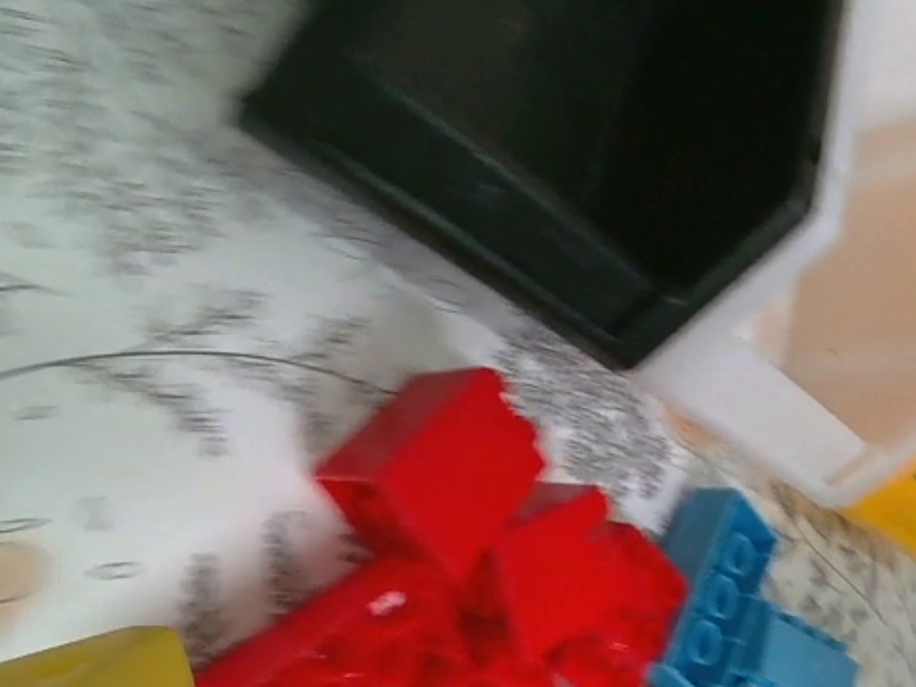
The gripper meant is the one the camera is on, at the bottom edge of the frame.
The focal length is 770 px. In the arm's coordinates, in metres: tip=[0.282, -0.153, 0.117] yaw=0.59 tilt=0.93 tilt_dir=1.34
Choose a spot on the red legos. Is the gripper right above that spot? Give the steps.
Red legos: pixel (452, 590)
Where the gripper would land: (237, 578)
Offset right in the image ≈ 0.041 m
Offset up in the image ≈ -0.005 m
Image right, in the arm's axes = (cos(yaw), sin(yaw)) = (cos(0.59), sin(0.59)) = (0.831, 0.556)
Image up, in the arm's axes = (-sin(yaw), cos(yaw)) = (-0.556, 0.831)
Move = offset right * image right + offset up * image up = 0.041 * (0.831, 0.556) + (-0.005) * (-0.556, 0.831) = (0.037, 0.019) m
New position = tip + move = (0.282, -0.153) + (0.037, 0.019) = (0.319, -0.134) m
Distance to move = sqrt(0.037^2 + 0.019^2) = 0.042 m
Lined up (within 0.02 m)? 0.042 >= 0.02, so no
